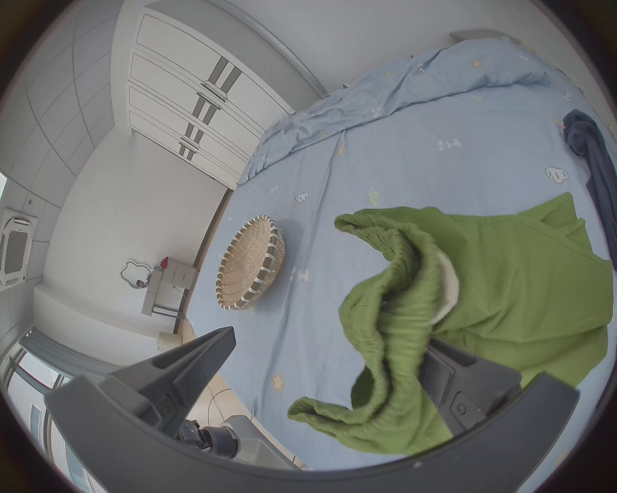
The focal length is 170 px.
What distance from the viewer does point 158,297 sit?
7.341 feet

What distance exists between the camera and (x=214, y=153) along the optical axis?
153.7 cm

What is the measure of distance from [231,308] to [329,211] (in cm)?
32.4

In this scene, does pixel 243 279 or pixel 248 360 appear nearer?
pixel 248 360

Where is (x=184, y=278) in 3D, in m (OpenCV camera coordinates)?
(-2.137, 0.555, 2.455)

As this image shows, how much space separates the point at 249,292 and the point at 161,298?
3.236 metres

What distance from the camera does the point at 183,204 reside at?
2491 millimetres

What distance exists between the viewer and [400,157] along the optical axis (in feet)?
1.029

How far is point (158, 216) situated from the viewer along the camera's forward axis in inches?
86.27

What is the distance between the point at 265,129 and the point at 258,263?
1.228 meters

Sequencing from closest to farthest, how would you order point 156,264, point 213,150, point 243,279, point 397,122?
1. point 397,122
2. point 243,279
3. point 213,150
4. point 156,264

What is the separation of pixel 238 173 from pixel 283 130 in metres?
1.366

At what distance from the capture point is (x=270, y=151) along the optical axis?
793 mm

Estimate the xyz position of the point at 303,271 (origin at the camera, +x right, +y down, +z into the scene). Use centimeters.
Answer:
(-0.8, 5.5, 36.2)

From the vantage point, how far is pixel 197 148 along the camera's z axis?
1.474 metres

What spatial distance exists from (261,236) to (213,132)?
4.793 ft

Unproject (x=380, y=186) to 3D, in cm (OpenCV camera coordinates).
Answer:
(15.3, -12.5, 31.9)

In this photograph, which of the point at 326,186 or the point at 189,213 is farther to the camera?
the point at 189,213

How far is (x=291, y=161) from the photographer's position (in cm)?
67.3

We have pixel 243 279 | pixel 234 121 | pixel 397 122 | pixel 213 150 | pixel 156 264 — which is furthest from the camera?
pixel 156 264

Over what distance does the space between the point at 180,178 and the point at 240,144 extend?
191.4 cm

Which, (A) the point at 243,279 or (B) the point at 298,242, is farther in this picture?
(A) the point at 243,279

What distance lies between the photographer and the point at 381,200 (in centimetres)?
30.8
